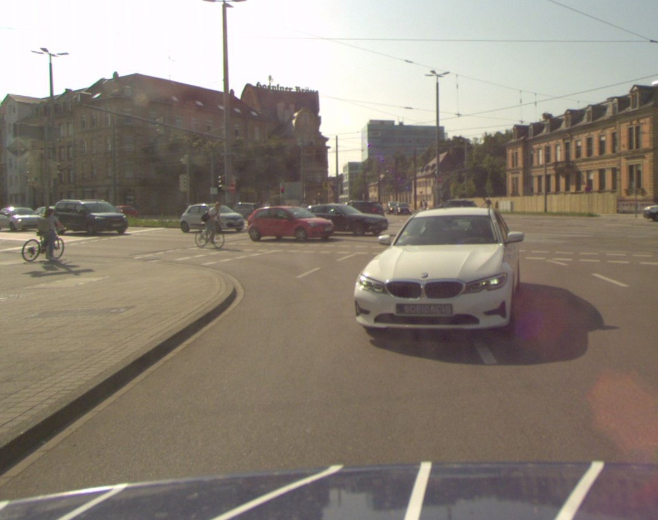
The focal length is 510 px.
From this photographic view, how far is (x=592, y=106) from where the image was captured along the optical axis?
56.6m

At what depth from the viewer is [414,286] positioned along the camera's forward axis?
17.8 feet

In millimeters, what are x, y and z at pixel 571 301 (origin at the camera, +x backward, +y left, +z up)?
(-7672, -3938, -682)

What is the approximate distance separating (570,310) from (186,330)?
5344 millimetres

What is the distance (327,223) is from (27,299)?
1196cm

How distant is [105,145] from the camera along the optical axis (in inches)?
2892

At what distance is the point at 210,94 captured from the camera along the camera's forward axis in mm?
82780

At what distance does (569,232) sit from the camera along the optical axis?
22.3m

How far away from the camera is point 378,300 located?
5670 millimetres

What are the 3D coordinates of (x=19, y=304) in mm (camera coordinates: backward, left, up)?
(-10459, 5300, -696)

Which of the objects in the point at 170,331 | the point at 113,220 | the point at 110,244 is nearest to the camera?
the point at 170,331

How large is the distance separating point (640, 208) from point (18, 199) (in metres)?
89.8

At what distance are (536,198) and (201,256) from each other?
52.8 meters

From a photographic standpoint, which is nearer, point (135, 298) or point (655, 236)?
point (135, 298)

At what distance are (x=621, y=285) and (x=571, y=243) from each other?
29.4ft

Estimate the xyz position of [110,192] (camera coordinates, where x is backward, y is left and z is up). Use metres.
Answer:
(-74.19, 27.88, 9.41)

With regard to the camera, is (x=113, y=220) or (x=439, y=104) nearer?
(x=113, y=220)

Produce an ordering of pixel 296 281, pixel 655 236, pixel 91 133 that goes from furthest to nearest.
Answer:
pixel 91 133, pixel 655 236, pixel 296 281

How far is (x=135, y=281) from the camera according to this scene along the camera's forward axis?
41.9 feet

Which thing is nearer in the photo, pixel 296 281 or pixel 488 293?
pixel 488 293

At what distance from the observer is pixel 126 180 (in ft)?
238

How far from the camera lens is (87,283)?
42.3 feet

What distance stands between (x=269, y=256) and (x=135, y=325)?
969cm
